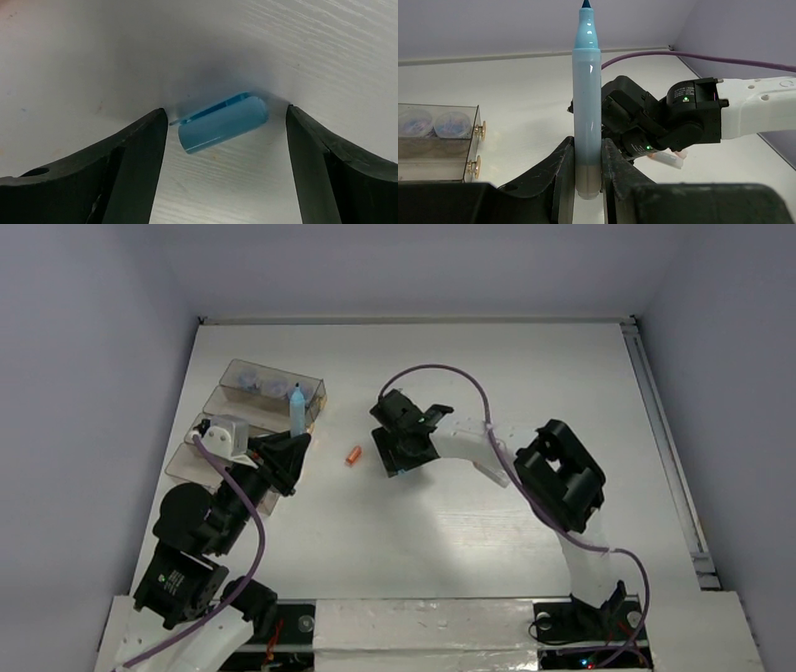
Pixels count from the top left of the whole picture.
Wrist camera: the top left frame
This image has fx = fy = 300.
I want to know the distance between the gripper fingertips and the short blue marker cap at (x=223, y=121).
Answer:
8 millimeters
